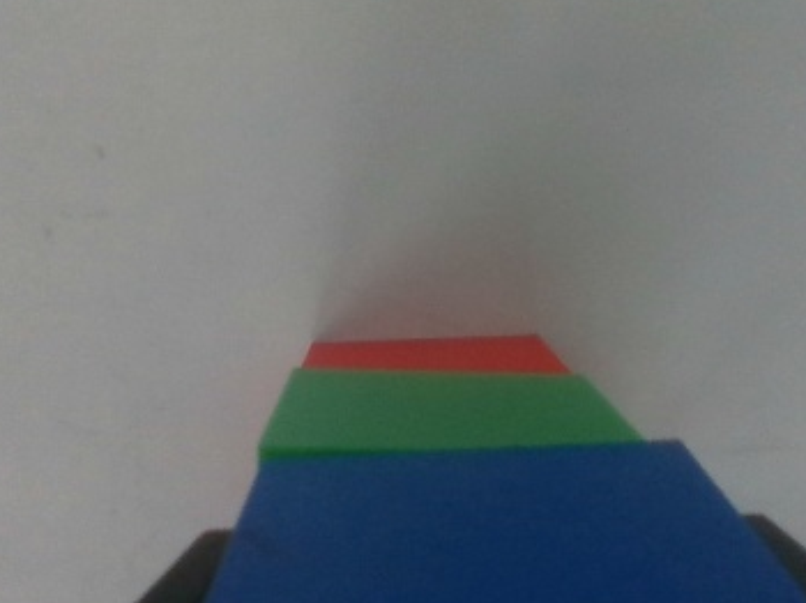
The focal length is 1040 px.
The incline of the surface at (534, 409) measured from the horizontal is 75°.
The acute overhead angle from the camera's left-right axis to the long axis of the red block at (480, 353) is 1°.
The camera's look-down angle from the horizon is 84°.
